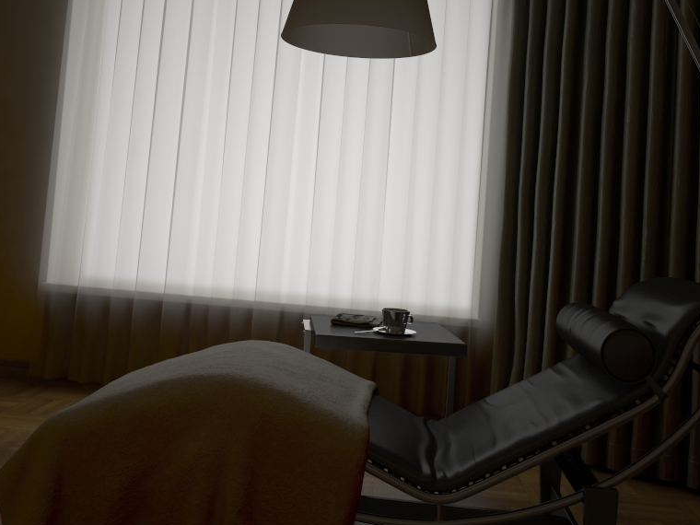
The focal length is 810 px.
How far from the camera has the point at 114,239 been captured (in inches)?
152

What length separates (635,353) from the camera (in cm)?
190

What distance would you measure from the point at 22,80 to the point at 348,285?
6.25 ft

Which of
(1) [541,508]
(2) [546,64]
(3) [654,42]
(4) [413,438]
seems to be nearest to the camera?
(1) [541,508]

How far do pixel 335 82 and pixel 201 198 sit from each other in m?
0.84

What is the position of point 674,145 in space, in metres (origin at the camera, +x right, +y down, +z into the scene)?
(1.22, -0.44, 3.06)

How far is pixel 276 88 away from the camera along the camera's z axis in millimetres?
3734

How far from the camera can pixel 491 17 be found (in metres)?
3.66

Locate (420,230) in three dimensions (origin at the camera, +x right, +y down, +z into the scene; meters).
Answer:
(0.32, -0.15, 3.76)

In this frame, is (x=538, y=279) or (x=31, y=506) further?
(x=538, y=279)

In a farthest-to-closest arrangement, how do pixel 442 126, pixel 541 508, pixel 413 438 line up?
pixel 442 126 > pixel 413 438 > pixel 541 508

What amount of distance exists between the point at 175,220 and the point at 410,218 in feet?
3.59

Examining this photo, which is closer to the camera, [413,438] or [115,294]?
[413,438]

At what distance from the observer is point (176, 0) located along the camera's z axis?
3774 millimetres

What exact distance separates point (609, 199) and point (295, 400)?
5.87 ft

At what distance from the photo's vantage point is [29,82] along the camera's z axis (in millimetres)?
3921

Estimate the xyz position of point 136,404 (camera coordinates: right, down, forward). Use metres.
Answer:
(-0.51, 0.33, 1.97)

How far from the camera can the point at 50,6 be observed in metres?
3.89

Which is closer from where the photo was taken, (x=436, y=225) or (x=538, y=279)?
(x=538, y=279)

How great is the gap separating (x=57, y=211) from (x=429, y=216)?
177cm

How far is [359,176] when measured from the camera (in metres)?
3.76

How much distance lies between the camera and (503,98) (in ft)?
12.1

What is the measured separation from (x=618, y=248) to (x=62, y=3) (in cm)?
284
